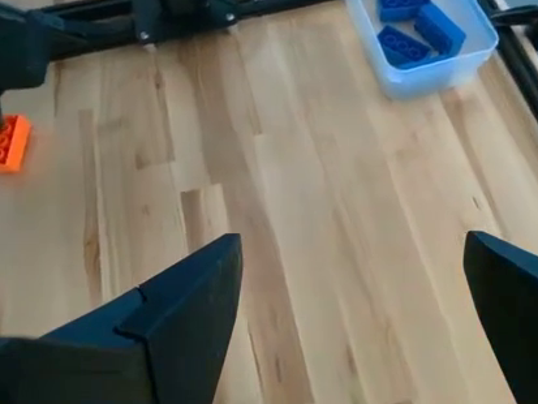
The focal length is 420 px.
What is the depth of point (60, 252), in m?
0.429
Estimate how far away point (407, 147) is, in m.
0.477
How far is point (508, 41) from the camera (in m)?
0.519
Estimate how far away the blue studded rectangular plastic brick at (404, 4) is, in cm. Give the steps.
Actual span ≈ 6.5 cm
Endpoints: (378, 7), (429, 2)
Span in pixels = √((429 − 378)² + (7 − 2)²) = 51 px
Distance from the camera = focal length × actual span ÷ span in pixels = 420 × 6.5 ÷ 51 = 53.5 cm
